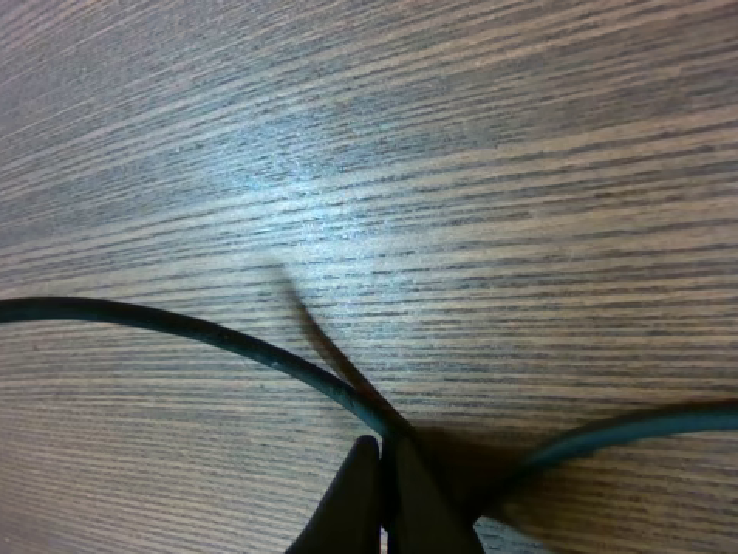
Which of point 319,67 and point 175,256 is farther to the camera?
point 175,256

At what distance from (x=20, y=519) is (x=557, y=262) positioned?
197mm

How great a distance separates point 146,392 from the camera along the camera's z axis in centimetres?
13.5

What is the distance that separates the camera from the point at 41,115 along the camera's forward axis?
14.5 centimetres

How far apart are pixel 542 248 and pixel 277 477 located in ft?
0.258

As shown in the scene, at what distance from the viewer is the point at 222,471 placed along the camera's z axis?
0.125 meters

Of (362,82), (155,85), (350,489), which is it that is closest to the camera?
(350,489)

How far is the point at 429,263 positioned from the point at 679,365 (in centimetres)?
4.4

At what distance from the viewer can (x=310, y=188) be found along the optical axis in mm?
103

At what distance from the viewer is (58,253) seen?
0.148m

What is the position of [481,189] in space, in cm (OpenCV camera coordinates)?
(2.0, -1.5, 8.6)

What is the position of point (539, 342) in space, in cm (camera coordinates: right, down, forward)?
(2.9, 1.1, 8.4)

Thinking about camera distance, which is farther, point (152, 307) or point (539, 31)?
point (152, 307)

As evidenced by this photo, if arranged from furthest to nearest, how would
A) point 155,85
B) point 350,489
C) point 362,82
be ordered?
1. point 155,85
2. point 362,82
3. point 350,489

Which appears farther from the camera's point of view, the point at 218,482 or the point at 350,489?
the point at 218,482

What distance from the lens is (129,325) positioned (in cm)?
13.1

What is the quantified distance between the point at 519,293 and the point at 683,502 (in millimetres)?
41

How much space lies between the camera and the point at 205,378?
0.124 meters

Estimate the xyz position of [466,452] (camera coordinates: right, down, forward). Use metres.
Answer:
(0.018, 0.033, 0.093)

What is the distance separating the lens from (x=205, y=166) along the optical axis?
4.59 inches

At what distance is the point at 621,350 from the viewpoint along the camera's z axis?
0.255 feet

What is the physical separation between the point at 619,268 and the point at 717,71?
3.1 cm
